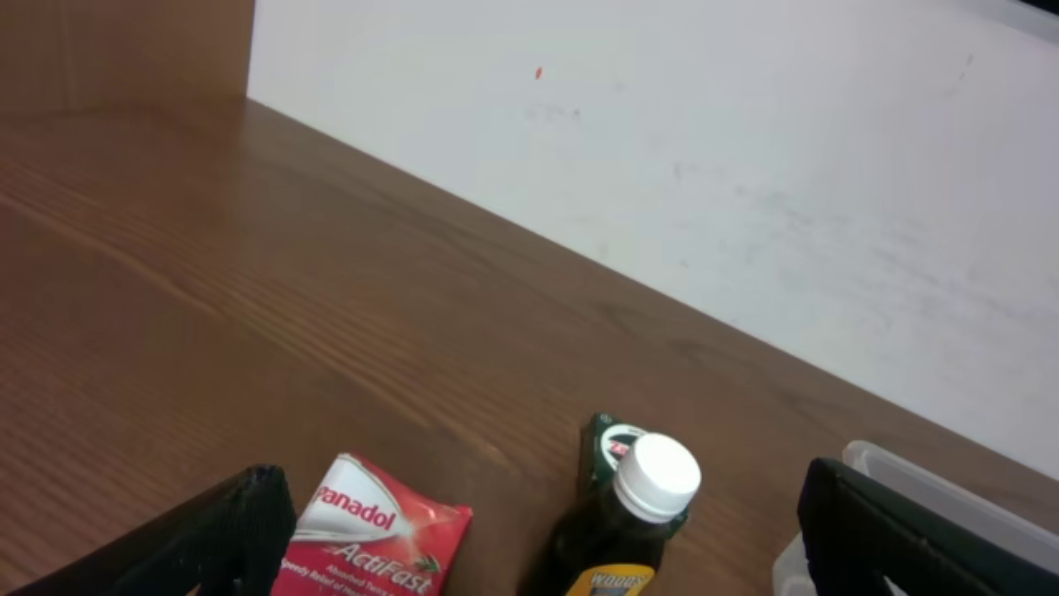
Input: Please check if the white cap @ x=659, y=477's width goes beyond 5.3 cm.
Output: no
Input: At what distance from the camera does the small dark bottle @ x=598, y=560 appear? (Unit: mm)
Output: 218 mm
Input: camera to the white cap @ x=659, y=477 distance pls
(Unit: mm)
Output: 203 mm
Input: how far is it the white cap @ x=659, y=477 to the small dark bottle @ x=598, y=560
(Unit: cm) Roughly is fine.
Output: 5 cm
